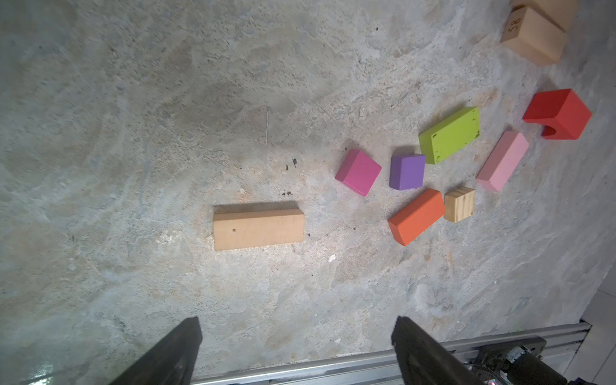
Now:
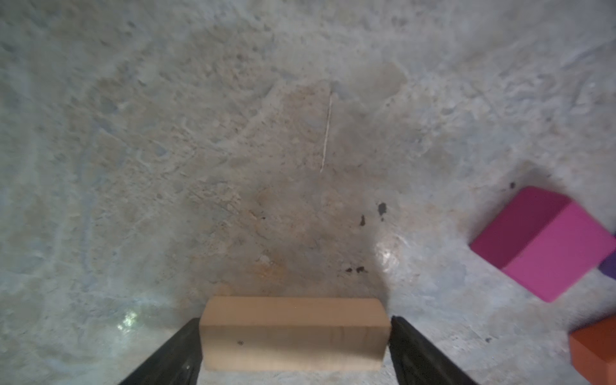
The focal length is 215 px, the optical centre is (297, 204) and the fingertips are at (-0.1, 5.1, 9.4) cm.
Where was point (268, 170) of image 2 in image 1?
[241, 144]
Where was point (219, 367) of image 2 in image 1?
[223, 247]
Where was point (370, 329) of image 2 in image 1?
[295, 217]
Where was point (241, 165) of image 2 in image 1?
[229, 142]
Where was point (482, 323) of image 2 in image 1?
[349, 219]
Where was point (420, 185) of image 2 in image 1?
[309, 149]
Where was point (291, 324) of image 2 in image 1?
[258, 217]
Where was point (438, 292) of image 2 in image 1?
[326, 203]
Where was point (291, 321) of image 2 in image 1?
[258, 217]
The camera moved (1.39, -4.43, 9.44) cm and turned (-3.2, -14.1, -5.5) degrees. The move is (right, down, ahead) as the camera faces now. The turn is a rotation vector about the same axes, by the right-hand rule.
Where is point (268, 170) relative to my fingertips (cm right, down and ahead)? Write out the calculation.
Match in image 1: (241, 144)
Lens distortion: small, but non-square pixels can throw off triangulation
Depth by eye ~ 7.6 cm
Right of the camera = (x - centre x) * depth / focal length = (268 - 297) * 7.6 / 215 = -1.0 cm
Down from the camera = (y - centre y) * depth / focal length = (170 - 204) * 7.6 / 215 = -1.2 cm
From the fingertips = (right, down, depth) - fingertips = (-1.0, -1.2, 7.6) - (-0.1, 5.1, 9.4) = (-0.9, -6.3, -1.8) cm
Between the fingers? no
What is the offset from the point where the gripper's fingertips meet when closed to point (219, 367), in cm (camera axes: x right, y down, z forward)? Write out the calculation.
Match in image 1: (223, 247)
Lens distortion: small
Corrected for the turn = (223, 247) rotated by (3.2, 14.1, 5.5) degrees = (276, 228)
Shift in y = 228 - 367 = -139 px
Pixels from centre = 228 - 204 = 24 px
Depth = (focal length * move down - pixels from centre * move ahead) / shift = (215 * (-4.43) - 24 * 9.44) / (-139) = (-952.45 - 226.56) / (-139) = -1179.01 / (-139) = 8.5 cm
Right of the camera ~ -3.1 cm
Down from the camera ~ 6.0 cm
From the fingertips = (right, down, depth) - fingertips = (-3.1, 6.0, 8.5) - (-0.1, 5.1, 9.4) = (-3.0, 0.9, -0.9) cm
Between the fingers? maybe
